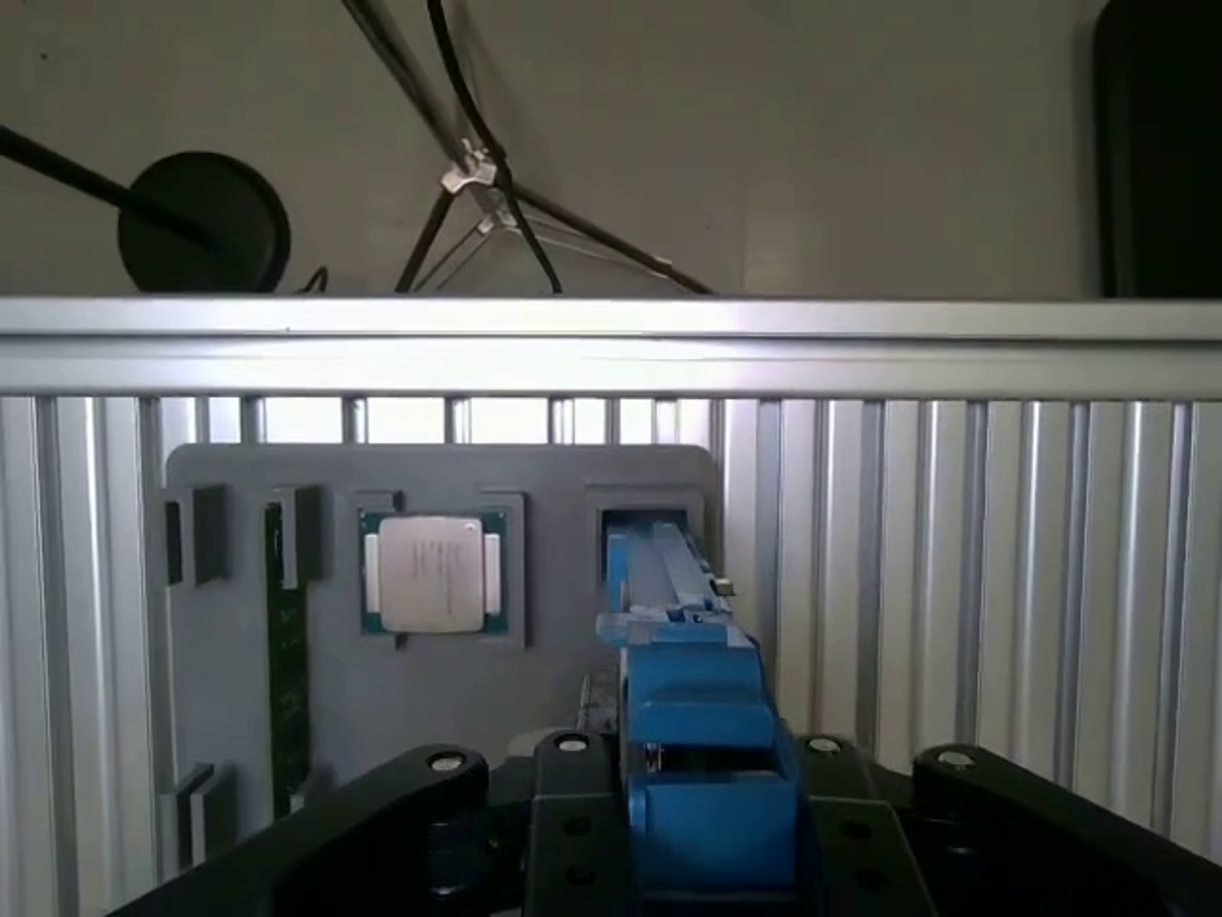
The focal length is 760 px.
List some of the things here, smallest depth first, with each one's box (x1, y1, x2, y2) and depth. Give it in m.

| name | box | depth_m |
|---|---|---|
| green RAM module | [263, 504, 311, 820] | 0.273 |
| black round stand base | [116, 151, 290, 294] | 1.082 |

